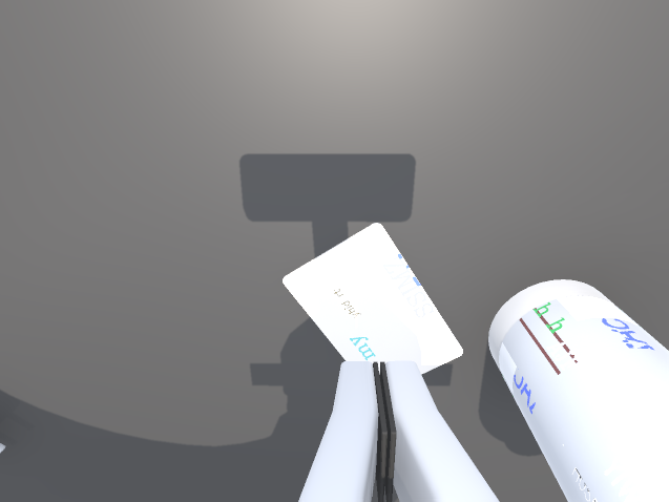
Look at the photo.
The depth of the spot at (549, 222) is 175mm.
Behind the spot at (226, 145), at a greater camera distance, sits the card at (373, 304), by 29mm.
Looking through the camera, the spot at (314, 93) is about 155mm away.
